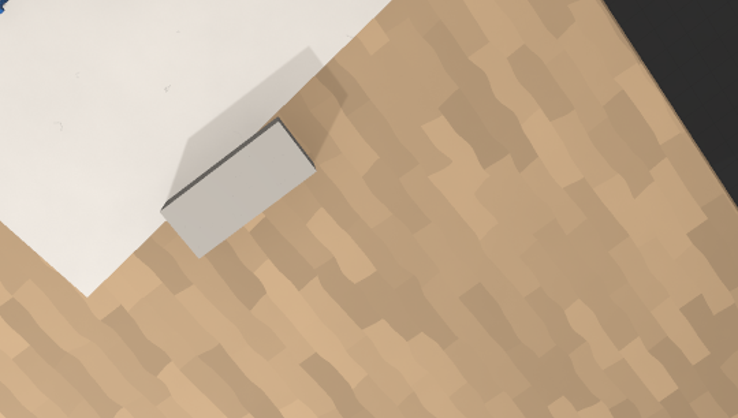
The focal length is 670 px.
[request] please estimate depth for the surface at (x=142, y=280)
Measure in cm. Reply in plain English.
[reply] Roughly 36.0 centimetres.
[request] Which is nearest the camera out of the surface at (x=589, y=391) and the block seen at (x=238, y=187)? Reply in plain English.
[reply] The block seen at (x=238, y=187) sits closer.
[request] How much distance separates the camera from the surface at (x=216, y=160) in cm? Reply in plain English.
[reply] 34.9 centimetres or so.
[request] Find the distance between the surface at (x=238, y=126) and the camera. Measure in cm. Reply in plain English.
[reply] Somewhere near 34.6 centimetres.
